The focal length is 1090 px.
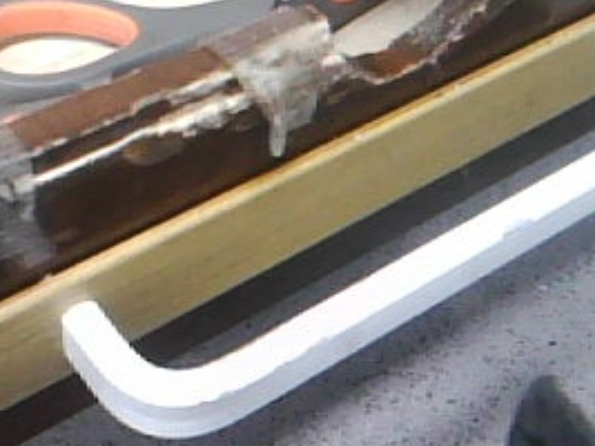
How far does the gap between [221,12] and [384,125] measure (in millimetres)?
89

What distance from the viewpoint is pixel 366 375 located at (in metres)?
0.366

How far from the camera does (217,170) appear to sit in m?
0.196

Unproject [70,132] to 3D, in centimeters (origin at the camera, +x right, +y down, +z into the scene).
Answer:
(-3.6, -1.4, 17.4)

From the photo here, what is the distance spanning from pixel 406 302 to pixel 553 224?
39 mm

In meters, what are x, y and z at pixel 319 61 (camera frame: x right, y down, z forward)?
(0.004, -0.029, 0.198)

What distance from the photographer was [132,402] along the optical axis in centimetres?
18.5

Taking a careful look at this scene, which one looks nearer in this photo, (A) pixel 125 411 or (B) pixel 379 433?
(A) pixel 125 411

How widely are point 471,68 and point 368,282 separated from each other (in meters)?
0.055

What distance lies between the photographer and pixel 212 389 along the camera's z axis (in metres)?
0.186

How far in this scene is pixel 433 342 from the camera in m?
0.377

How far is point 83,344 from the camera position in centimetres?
18.9

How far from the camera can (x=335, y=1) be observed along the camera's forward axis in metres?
0.303

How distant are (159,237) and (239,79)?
0.032 meters

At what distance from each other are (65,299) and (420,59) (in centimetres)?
8.5

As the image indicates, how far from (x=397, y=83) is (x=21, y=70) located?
0.384 ft

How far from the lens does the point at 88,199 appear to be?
0.590 feet

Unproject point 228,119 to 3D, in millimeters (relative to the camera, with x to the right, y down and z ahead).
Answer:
(-12, -18, 190)

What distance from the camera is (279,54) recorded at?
0.193 metres
